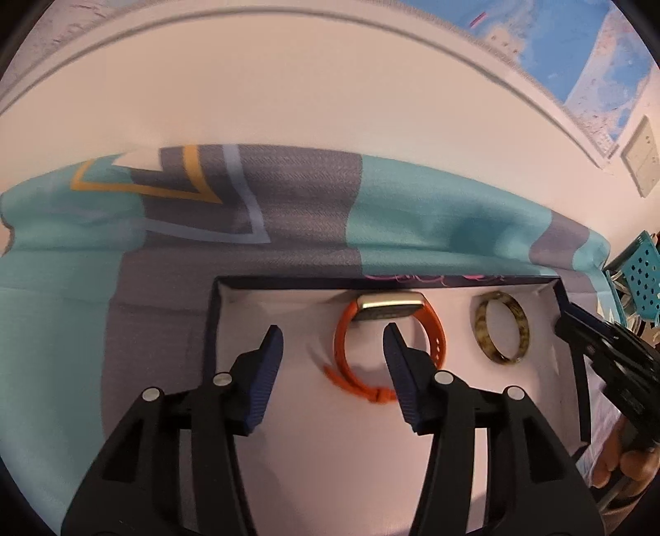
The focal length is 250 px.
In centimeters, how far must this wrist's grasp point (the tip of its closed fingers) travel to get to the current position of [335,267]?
3.4

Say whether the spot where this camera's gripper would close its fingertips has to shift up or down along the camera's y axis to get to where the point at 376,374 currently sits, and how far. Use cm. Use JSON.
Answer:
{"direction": "down", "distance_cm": 2.8}

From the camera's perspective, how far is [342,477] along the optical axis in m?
0.10

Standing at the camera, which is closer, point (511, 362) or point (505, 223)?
point (511, 362)

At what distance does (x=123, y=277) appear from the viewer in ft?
0.42

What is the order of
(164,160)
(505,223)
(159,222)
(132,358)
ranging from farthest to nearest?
1. (505,223)
2. (159,222)
3. (164,160)
4. (132,358)

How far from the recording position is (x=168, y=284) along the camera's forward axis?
13.4 cm

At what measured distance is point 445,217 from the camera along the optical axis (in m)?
0.20

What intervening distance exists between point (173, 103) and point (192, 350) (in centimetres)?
15.4

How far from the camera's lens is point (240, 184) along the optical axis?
159mm

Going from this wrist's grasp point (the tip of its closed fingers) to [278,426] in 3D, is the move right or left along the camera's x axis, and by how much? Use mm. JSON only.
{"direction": "left", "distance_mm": 28}

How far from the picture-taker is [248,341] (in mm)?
129

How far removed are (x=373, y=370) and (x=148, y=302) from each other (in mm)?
142

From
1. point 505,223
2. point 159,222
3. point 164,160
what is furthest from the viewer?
point 505,223

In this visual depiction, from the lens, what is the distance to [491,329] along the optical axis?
165 mm

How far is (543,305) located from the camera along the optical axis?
19.3 centimetres

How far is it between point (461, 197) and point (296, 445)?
0.21m

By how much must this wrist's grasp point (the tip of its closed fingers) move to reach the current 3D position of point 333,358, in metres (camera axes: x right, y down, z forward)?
(0.001, 0.017, 0.005)

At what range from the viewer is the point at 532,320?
18.0cm

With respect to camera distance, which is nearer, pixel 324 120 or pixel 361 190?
pixel 324 120

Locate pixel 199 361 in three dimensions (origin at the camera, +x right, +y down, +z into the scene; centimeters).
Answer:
(-7.3, 5.3, 11.8)

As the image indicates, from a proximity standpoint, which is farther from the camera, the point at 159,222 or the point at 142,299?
the point at 159,222

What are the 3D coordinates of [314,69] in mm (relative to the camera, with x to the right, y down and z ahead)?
(-10, -115, 115)

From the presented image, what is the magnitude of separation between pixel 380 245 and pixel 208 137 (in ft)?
0.52

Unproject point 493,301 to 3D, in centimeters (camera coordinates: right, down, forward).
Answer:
(13.4, 3.0, 18.0)

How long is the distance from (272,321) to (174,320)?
0.06 meters

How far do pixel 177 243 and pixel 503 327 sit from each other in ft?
0.88
